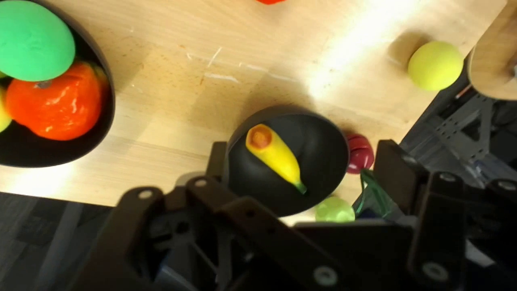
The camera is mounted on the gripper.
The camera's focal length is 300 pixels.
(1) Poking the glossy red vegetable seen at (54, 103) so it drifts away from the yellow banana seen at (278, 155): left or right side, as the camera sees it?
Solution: right
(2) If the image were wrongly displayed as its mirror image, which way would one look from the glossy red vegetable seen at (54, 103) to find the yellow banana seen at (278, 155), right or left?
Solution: left
